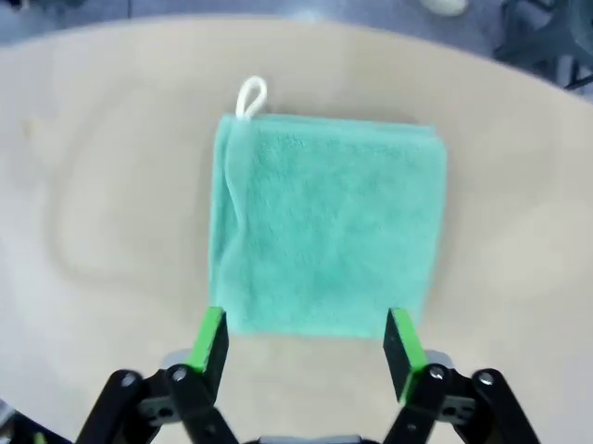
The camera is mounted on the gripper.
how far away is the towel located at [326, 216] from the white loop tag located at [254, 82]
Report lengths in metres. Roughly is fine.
Best guess: 0.12m.
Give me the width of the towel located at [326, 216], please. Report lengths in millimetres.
Looks like 177mm.
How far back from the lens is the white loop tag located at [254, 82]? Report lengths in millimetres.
It's roughly 240mm from the lens.
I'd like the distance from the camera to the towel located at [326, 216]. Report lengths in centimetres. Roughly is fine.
Roughly 24cm.
